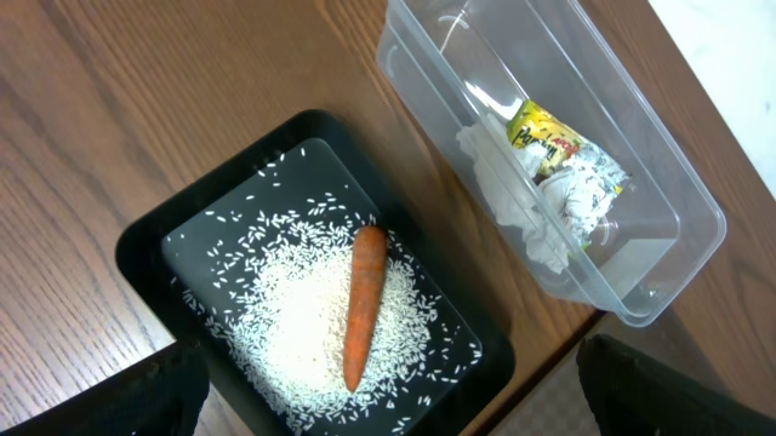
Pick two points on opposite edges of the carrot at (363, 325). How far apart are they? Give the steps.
True span: about 12.6 cm
Edge pixels: (358, 385), (372, 226)
Apparent span = sqrt((372 - 358)^2 + (385 - 226)^2) = 160 px
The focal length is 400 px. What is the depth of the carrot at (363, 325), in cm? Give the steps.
Distance from the camera = focal length * true span / apparent span = 400 * 12.6 / 160 = 31.5 cm
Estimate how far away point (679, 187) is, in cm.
32.6
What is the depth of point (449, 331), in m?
0.347
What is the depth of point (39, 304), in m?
0.280
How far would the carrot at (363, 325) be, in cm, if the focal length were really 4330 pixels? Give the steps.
Distance from the camera = focal length * true span / apparent span = 4330 * 12.6 / 160 = 341.0 cm
